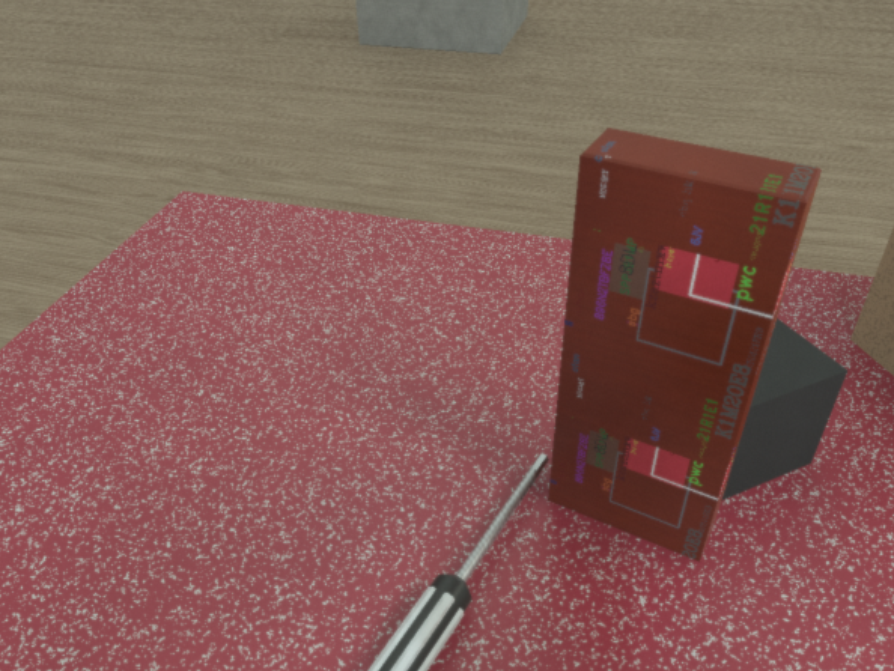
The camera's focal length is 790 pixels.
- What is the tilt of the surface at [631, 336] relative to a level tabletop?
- 90°
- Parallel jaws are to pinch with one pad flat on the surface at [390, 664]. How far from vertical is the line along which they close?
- 7°
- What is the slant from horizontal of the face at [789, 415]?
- 90°
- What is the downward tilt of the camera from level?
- 38°
